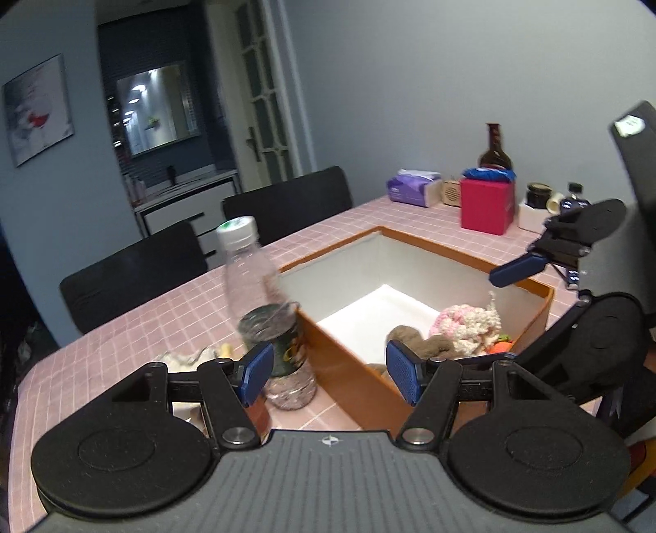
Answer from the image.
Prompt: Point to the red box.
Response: (485, 204)

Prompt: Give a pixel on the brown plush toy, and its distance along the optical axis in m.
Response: (426, 344), 0.322 m

